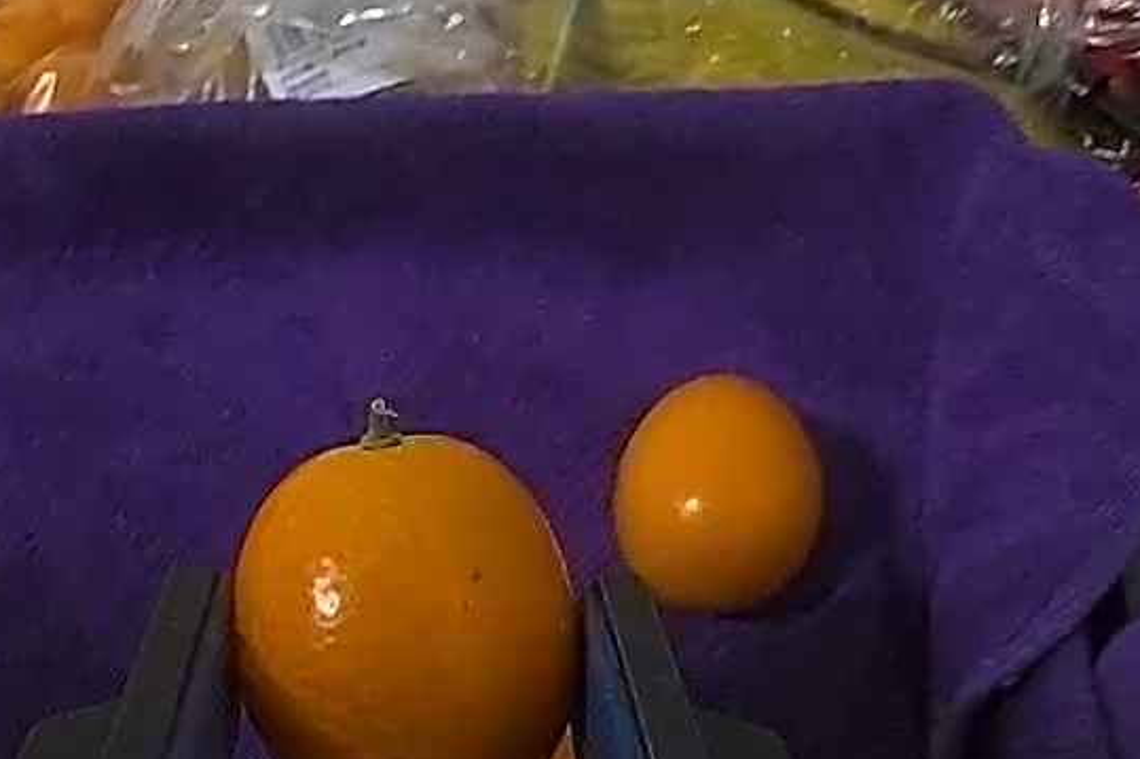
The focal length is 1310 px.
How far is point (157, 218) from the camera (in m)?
0.28
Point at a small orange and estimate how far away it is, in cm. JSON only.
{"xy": [715, 478], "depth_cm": 18.5}
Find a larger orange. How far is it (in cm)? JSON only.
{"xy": [398, 601], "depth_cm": 10.4}
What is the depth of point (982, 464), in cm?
18.1
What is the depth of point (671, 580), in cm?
18.7
